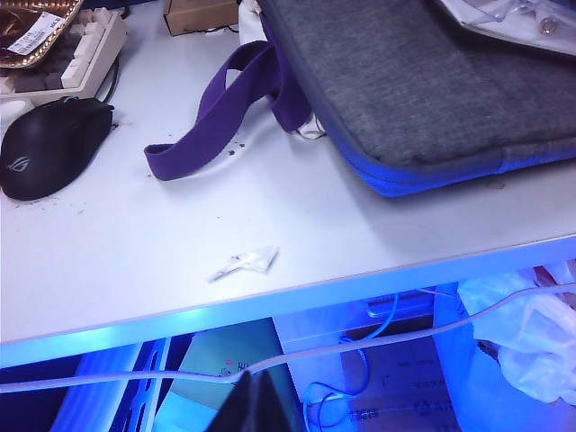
### At what distance from the camera does the spot at (x=304, y=190) appear?
about 297 millimetres

### depth of the spot at (x=30, y=75)
about 432 millimetres

### What's the depth to the spot at (x=60, y=111)?
about 359 millimetres

### How far back from the lens is the spot at (x=35, y=289)?
about 265 millimetres

### Any idea how far the spot at (x=528, y=210) is from the spot at (x=506, y=196)?
about 16 millimetres

### What's the z-distance of the spot at (x=506, y=196) from the camera?
about 267 millimetres

### How far is the spot at (x=35, y=289) away from the spot at (x=60, y=111)?
about 172 millimetres

